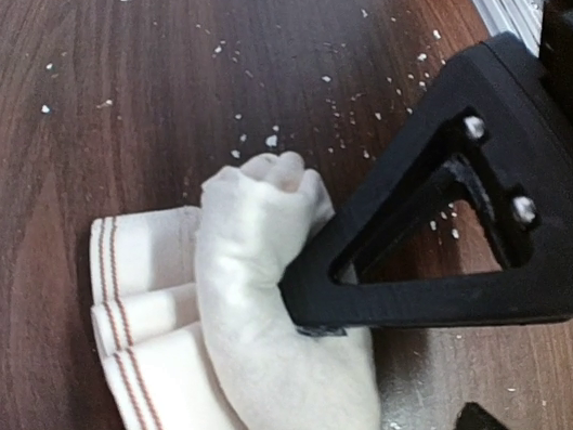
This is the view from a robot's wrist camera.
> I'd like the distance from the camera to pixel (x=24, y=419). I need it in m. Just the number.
0.085
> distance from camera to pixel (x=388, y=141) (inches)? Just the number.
6.2
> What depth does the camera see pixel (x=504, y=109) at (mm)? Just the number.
64
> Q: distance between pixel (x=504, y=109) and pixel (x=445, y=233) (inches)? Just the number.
3.8
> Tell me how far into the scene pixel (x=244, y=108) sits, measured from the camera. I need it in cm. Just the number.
14.1
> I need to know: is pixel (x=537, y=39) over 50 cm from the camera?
no
